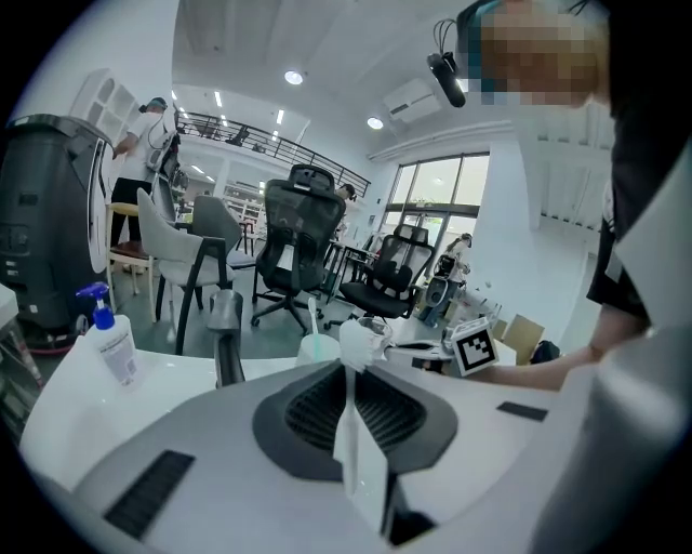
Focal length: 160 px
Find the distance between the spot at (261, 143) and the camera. I'd estimate 393.2 cm.
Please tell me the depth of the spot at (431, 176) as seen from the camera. Depth: 421.8 cm.
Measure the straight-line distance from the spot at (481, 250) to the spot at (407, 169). Just about 406.5 cm.
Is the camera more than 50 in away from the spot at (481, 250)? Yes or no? Yes.
